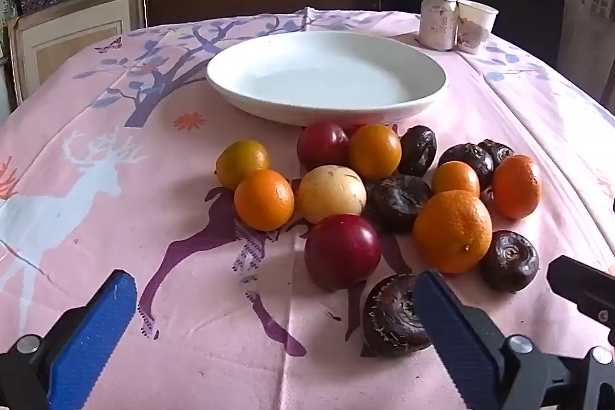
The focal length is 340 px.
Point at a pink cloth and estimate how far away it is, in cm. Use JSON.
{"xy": [234, 406], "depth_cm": 12.7}
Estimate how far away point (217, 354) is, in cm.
14.9
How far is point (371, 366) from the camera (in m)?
0.139
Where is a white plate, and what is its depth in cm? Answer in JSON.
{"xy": [305, 78], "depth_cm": 37.4}
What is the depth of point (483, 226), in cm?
15.4
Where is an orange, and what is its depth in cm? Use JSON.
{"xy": [454, 228], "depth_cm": 15.5}
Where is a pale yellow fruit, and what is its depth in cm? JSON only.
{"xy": [329, 190], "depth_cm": 19.7}
